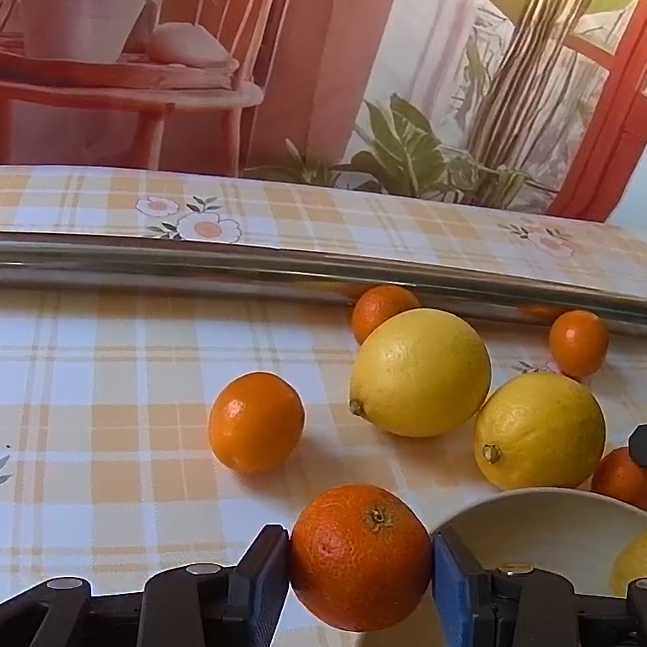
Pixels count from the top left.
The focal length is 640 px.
Q: As the image shows it, is the yellowish fruit at (x=421, y=371) left or right of the bowl at (x=572, y=535)?
A: left
Q: Estimate the width of the yellowish fruit at (x=421, y=371): is it below 4 centimetres? Yes or no?
A: no
Q: Which way in the image, up or down, should the robot move the yellowish fruit at (x=421, y=371) to put it at the bowl at (x=572, y=535)?
A: down
